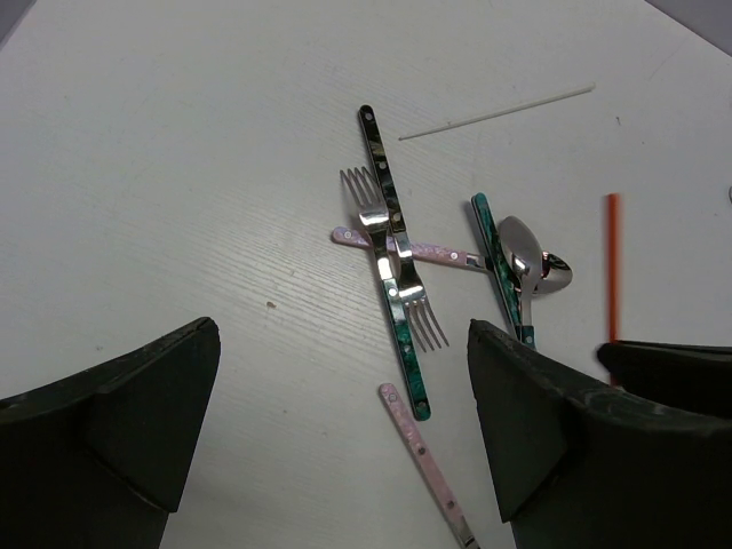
farther from viewpoint the spot at pixel (580,397) vs the matte table @ (172,172)	The matte table @ (172,172).
front-most of the spot at pixel (209,302), the spot at pixel (428,88)	The spot at pixel (209,302).
the matte table @ (172,172) distance from the spot at pixel (649,252)	45 cm.
the spot at pixel (294,177) z-depth	36 cm.
closest between the spot at pixel (493,389) and the spot at pixel (97,277)	The spot at pixel (493,389).
sensor-to-spot at pixel (649,252) distance	44 cm.
